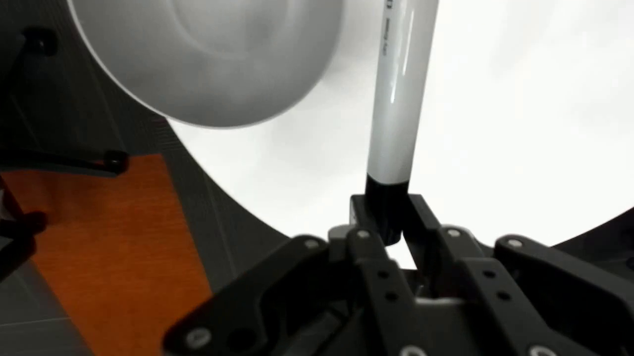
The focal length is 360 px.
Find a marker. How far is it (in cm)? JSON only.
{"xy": [404, 89], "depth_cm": 14.1}
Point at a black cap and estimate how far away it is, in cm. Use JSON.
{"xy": [387, 194], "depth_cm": 15.9}
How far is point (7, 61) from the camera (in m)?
0.897
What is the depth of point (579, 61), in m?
0.327
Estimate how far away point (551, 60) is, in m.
0.326
